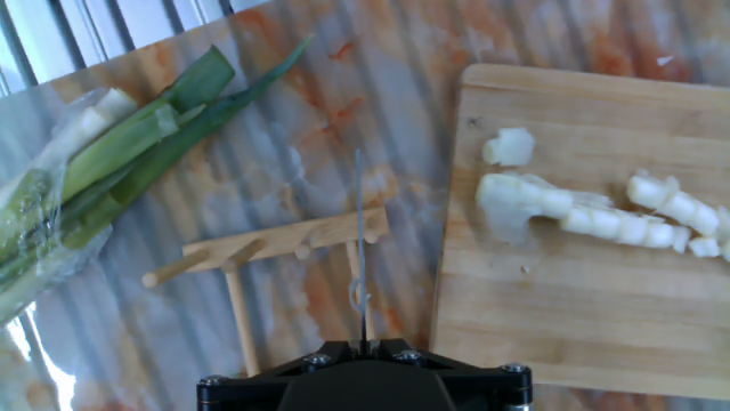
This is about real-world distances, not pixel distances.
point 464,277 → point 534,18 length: 203 millimetres
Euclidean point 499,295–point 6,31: 426 millimetres
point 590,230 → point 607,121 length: 82 millimetres
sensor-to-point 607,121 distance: 382 millimetres
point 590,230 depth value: 370 millimetres
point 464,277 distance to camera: 392 millimetres
